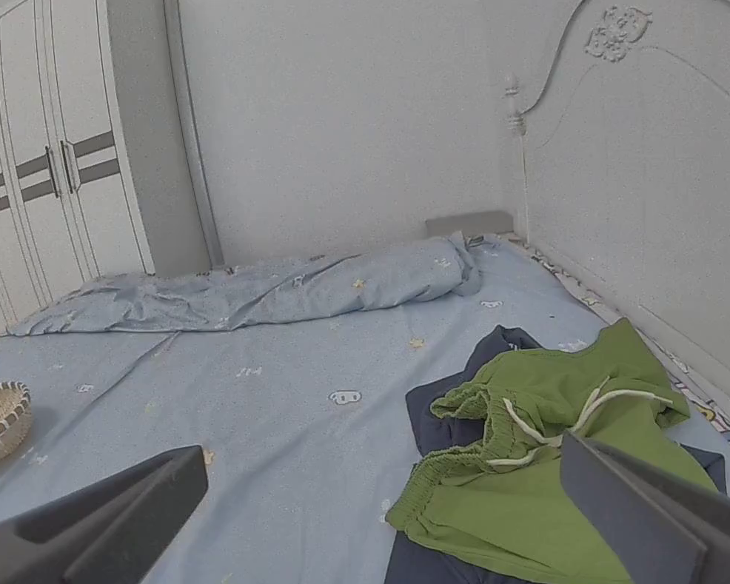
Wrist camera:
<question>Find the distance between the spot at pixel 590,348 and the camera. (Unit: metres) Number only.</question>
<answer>0.599</answer>
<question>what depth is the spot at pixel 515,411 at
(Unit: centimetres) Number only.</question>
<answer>38.3</answer>
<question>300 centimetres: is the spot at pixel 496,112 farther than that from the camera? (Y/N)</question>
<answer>N</answer>
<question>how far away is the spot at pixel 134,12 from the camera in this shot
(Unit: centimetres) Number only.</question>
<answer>133.7</answer>
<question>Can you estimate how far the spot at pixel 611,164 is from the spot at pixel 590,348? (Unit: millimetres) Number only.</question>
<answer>370</answer>
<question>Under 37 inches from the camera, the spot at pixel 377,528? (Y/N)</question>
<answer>Y</answer>
